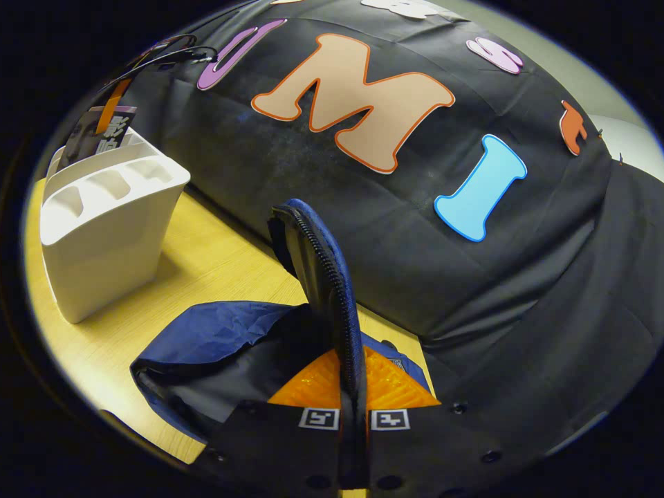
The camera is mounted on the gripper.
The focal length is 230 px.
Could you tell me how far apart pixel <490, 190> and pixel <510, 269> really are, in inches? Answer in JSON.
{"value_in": 10.3}
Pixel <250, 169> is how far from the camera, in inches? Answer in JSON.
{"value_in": 18.6}
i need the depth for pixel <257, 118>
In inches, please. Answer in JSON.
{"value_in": 15.9}
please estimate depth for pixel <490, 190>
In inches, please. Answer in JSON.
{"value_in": 16.1}
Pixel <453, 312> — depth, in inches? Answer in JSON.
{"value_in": 21.3}
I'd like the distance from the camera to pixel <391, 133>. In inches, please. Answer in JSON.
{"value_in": 15.4}
